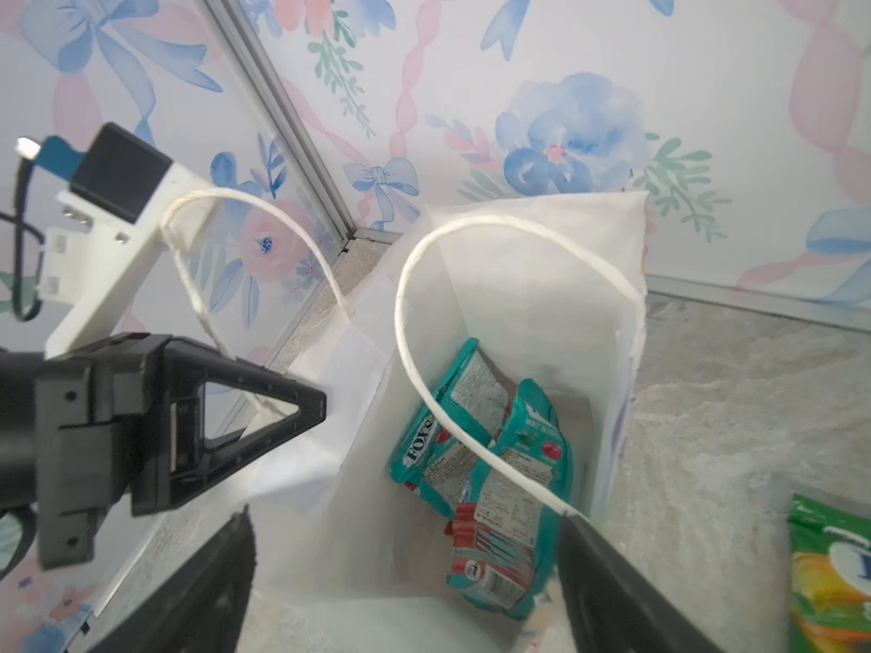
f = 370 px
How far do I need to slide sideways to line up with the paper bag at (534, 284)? right by 0.080 metres
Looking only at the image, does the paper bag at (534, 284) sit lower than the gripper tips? no
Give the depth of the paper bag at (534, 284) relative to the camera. roughly 0.224 metres
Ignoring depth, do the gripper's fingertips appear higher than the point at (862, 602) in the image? yes
